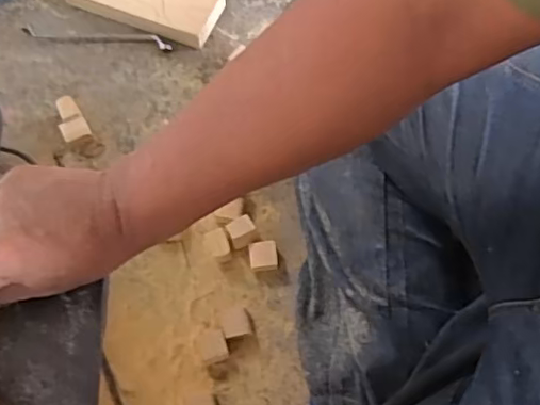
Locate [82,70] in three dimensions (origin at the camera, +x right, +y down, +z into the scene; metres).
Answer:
(-0.221, -0.155, 0.743)

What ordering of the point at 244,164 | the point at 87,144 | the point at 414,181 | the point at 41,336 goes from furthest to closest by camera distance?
the point at 87,144, the point at 414,181, the point at 41,336, the point at 244,164

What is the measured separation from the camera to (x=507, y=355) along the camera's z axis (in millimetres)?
395

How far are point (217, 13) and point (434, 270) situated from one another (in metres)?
0.40

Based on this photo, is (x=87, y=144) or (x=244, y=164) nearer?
(x=244, y=164)

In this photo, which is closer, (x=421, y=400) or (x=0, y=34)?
(x=421, y=400)

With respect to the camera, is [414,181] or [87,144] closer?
[414,181]

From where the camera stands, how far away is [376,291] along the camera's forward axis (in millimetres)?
551

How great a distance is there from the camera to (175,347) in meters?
0.62

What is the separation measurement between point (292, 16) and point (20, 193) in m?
0.21

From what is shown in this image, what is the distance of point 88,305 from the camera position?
1.495 feet

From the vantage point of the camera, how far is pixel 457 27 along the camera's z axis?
0.31 meters

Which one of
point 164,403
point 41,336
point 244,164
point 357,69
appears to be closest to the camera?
point 357,69

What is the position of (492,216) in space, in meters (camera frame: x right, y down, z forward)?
(0.156, 0.010, 0.444)

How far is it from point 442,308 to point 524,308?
15.2cm

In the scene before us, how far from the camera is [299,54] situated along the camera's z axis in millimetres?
348

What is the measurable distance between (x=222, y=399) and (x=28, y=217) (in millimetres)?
290

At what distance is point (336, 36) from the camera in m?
0.33

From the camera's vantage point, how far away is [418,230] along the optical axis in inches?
21.59

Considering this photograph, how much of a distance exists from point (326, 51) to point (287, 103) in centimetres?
3.9

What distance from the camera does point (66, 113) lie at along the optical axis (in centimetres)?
69.1

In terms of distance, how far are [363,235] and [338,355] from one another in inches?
4.35

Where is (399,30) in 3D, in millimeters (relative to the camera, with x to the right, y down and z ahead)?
(66, -88, 320)
